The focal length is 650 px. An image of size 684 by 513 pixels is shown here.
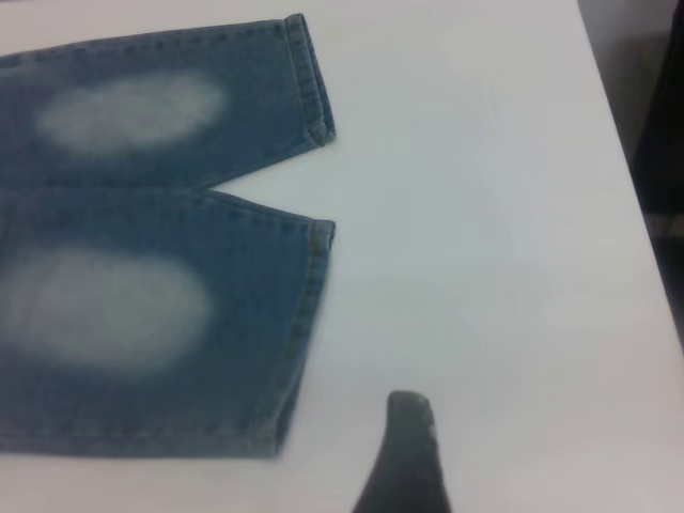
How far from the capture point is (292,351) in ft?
1.519

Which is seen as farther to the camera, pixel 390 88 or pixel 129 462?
pixel 390 88

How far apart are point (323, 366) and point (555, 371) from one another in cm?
15.7

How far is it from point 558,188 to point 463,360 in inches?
6.79

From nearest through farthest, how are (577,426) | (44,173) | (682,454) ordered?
(682,454), (577,426), (44,173)

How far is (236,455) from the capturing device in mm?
426

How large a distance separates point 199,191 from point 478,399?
0.921 ft

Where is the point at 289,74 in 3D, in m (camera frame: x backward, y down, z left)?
(-0.617, -0.178, 0.044)

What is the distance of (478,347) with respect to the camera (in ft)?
1.488

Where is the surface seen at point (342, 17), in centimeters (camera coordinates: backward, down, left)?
(-66.6, -25.0, -0.7)

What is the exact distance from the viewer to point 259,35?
0.651 m

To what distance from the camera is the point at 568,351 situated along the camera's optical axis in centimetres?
44.7

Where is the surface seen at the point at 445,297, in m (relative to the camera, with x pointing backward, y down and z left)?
(-0.478, 0.026, -0.080)

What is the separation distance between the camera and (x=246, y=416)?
1.437 ft

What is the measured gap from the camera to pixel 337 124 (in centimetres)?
58.6

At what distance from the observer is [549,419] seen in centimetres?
42.2

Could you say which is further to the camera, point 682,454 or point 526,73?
point 526,73

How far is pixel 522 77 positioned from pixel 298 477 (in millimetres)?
404

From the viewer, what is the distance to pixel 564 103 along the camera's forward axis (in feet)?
1.886

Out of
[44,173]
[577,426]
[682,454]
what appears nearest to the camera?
[682,454]

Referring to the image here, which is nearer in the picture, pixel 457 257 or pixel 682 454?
pixel 682 454

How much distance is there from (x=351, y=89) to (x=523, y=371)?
0.310 m
